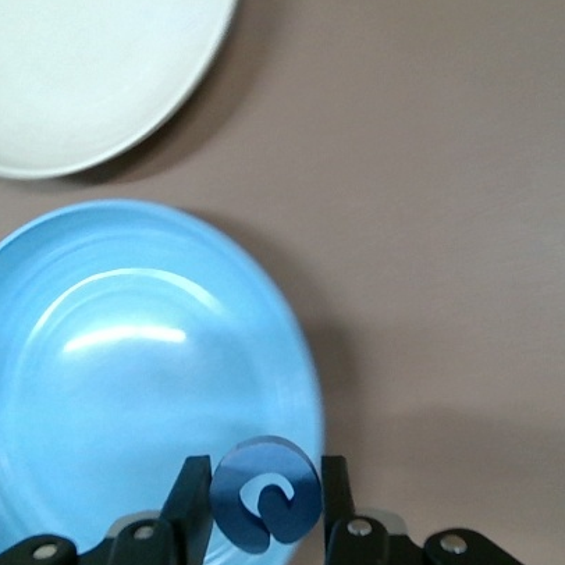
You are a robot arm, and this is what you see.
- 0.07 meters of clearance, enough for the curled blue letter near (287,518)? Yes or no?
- Yes.
